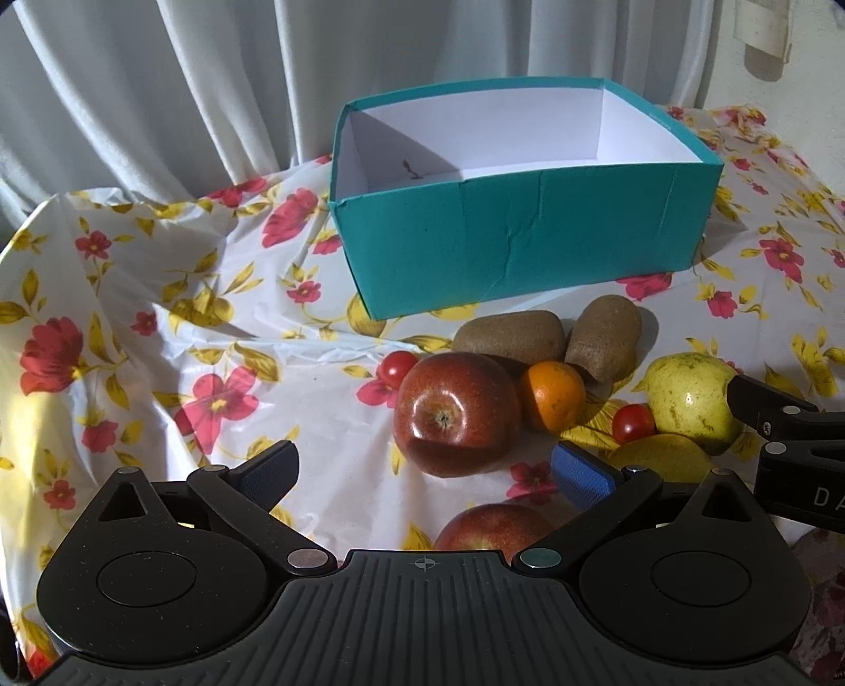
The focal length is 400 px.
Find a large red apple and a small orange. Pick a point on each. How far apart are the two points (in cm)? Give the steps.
Large red apple: pixel (456, 415), depth ≈ 18.8 cm
Small orange: pixel (553, 396), depth ≈ 20.7 cm
Difference in the image plane ≈ 5.5 cm
Depth difference = 20.7 - 18.8 = 1.9 cm
Total distance = sqrt(difference in the image plane^2 + depth difference^2) = sqrt(5.5^2 + 1.9^2) = 5.8 cm
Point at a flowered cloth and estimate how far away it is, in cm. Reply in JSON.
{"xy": [168, 339], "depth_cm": 29.6}
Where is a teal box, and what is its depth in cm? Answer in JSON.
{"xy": [470, 191], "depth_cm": 21.6}
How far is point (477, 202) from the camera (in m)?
0.222
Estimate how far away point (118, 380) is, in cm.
26.6
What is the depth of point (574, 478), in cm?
11.7
